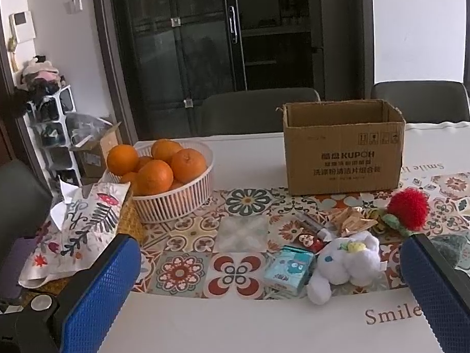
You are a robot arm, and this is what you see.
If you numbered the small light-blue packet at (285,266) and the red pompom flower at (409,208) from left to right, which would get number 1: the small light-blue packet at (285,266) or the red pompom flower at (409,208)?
The small light-blue packet
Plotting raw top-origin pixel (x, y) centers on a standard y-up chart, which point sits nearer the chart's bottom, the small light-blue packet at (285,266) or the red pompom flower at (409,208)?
The red pompom flower
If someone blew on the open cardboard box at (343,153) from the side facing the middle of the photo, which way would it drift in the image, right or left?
Right
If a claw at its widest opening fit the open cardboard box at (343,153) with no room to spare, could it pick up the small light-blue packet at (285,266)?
Yes
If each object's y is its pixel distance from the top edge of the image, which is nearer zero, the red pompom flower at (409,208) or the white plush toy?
The red pompom flower
